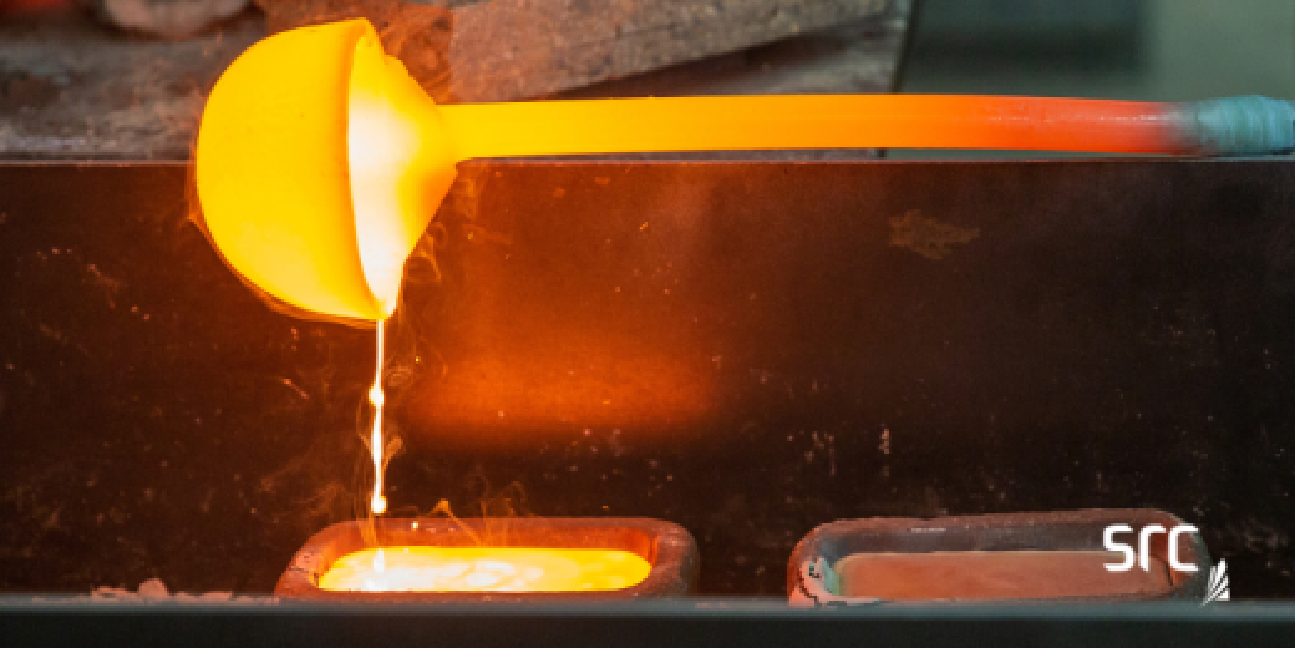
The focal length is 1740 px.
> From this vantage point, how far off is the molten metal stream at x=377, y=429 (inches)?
25.4 inches
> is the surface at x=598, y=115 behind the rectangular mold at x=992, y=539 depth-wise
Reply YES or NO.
NO
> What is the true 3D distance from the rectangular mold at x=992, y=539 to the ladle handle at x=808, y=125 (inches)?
7.0 inches
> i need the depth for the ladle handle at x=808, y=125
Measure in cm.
55.2 centimetres
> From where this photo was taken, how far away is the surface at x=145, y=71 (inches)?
26.8 inches
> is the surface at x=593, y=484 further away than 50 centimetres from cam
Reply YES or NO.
YES
